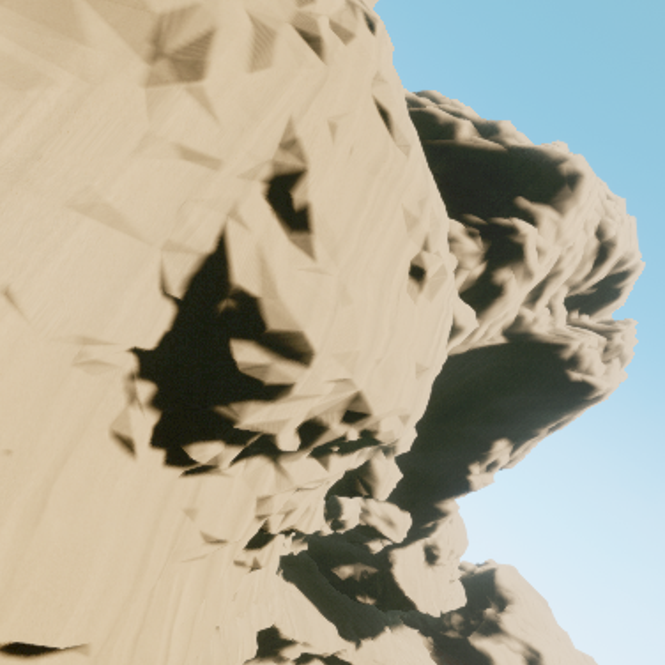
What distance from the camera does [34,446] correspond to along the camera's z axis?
8.96 metres

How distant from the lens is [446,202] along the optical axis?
3283 centimetres

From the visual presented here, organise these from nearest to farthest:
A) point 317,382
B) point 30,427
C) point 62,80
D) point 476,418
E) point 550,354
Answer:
point 62,80, point 30,427, point 317,382, point 550,354, point 476,418

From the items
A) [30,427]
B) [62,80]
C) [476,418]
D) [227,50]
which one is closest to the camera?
[62,80]

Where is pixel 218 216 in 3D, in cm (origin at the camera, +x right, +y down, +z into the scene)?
(-220, -218, 1158)

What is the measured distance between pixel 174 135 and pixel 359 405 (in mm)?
7410

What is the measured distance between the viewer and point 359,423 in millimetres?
14660

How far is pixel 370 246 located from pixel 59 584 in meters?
10.4

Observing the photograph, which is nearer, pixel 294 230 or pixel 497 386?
pixel 294 230

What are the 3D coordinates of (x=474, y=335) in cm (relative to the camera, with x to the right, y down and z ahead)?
(889, 33, 3514)

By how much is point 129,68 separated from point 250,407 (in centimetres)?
629

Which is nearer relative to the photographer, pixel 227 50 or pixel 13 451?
pixel 13 451

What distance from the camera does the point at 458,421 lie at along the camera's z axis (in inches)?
1659

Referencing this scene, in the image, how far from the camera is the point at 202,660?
1682cm

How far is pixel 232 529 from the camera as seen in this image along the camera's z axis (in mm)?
12991

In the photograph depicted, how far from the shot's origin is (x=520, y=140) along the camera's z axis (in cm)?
3618

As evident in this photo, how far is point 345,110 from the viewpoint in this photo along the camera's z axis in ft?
45.2

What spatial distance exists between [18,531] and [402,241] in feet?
38.5

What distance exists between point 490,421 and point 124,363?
3631cm

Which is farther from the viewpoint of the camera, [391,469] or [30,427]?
[391,469]

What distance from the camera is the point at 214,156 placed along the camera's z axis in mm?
10852

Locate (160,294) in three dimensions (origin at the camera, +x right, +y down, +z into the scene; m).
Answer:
(-3.28, -0.66, 11.15)

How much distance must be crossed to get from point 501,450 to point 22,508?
138ft
